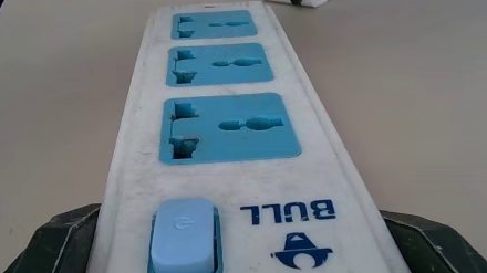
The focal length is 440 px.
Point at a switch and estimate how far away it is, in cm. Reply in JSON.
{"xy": [184, 255], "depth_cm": 6.9}
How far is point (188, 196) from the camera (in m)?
0.085
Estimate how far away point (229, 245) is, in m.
0.075
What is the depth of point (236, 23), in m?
0.173
